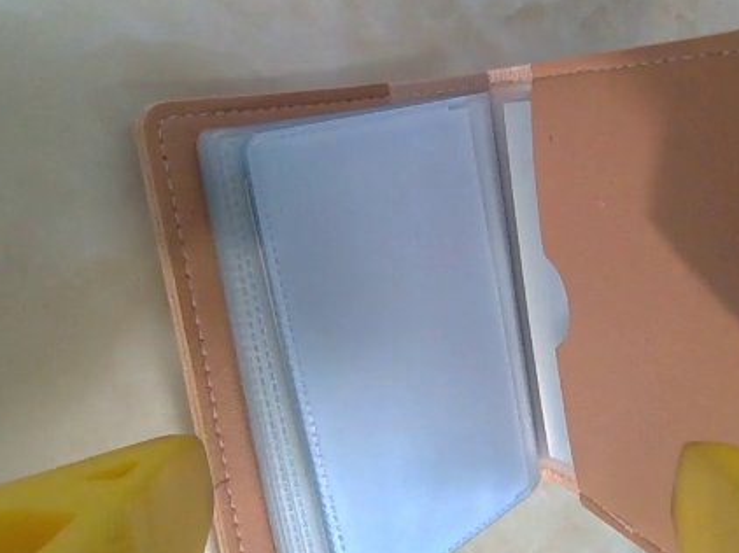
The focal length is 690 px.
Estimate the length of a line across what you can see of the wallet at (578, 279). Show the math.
True size ≈ 10.4 cm
Edges: (543, 64), (620, 532)
Apparent size = sqrt((620 - 543)^2 + (532 - 64)^2) = 474 px
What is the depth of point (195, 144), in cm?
12.1
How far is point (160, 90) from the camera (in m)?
0.126
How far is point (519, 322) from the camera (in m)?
0.160
